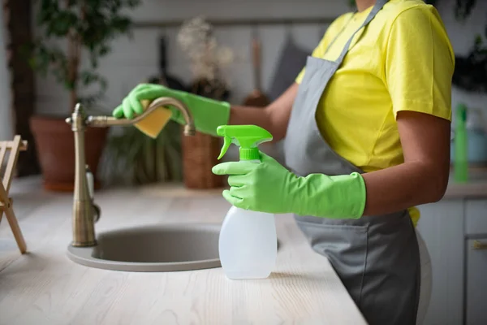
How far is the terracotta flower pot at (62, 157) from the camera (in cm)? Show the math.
Opposite edges: (30, 129), (108, 129)
Physical size ~ 27.5 cm
Size in pixels = 108 - 30 = 78 px
Focal length ~ 620 px
Distance = focal length * physical size / size in pixels = 620 * 27.5 / 78 = 218.6 cm
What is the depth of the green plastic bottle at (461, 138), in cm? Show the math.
Opposite edges: (461, 103), (461, 182)
Physical size ~ 28.1 cm
Size in pixels = 182 - 103 = 79 px
Distance = focal length * physical size / size in pixels = 620 * 28.1 / 79 = 220.5 cm
